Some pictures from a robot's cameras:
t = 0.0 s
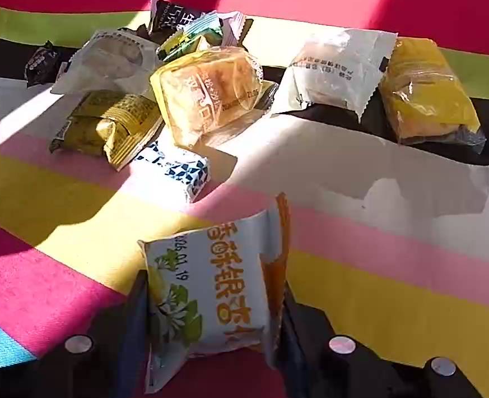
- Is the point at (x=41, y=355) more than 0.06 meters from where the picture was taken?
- Yes
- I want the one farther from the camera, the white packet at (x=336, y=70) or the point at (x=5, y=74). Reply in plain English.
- It's the point at (x=5, y=74).
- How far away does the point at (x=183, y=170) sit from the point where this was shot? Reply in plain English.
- It's 0.148 meters away.
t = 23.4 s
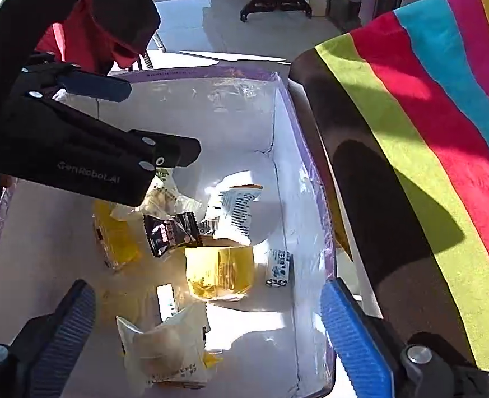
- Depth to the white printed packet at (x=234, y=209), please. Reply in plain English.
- 0.344 meters, roughly.
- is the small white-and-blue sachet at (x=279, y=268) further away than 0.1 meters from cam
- Yes
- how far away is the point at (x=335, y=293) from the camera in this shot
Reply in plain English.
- Around 0.108 meters.
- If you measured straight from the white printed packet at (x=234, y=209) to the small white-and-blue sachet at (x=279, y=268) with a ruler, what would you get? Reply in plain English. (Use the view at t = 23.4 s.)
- Best guess: 0.074 meters.
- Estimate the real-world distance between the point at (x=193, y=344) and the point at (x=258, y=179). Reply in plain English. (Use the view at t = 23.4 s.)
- Around 0.206 meters.
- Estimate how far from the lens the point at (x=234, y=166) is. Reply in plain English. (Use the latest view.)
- Somewhere near 0.416 meters.
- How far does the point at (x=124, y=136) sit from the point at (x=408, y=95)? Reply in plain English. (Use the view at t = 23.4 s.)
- Roughly 0.244 meters.
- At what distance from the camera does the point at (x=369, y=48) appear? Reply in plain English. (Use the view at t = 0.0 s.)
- 0.166 meters from the camera.
